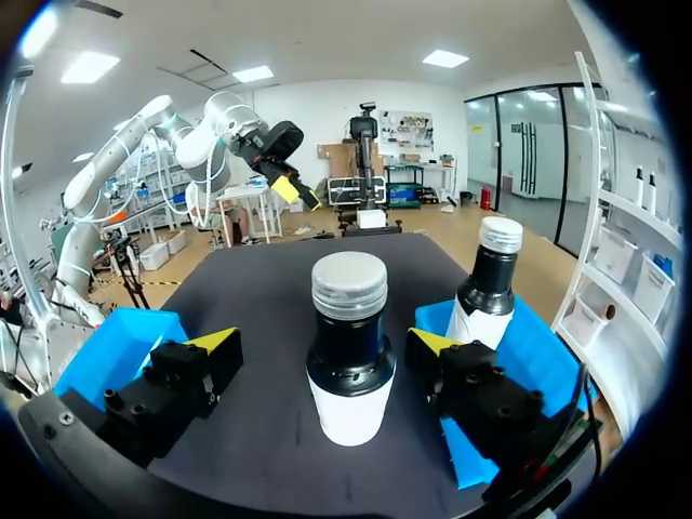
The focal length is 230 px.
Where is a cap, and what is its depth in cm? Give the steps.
Position in the image: (349, 280)
Opposite edges: (313, 285), (386, 285)
Size in pixels = 386 − 313 = 73 px
Actual size ≈ 3.6 cm
Distance from the camera = focal length × actual size ÷ size in pixels = 230 × 3.6 ÷ 73 = 11.3 cm
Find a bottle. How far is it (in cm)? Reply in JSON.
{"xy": [351, 364], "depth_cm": 12.1}
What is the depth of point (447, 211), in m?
3.438
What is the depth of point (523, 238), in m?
2.302
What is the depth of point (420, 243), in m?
0.616
